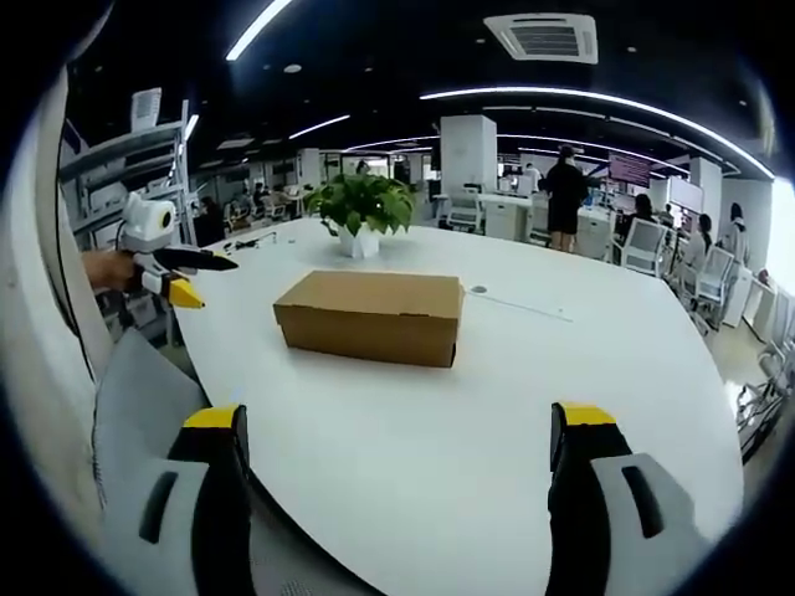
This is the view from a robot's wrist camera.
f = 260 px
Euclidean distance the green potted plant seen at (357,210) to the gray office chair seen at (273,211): 538 centimetres
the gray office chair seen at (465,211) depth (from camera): 329 centimetres
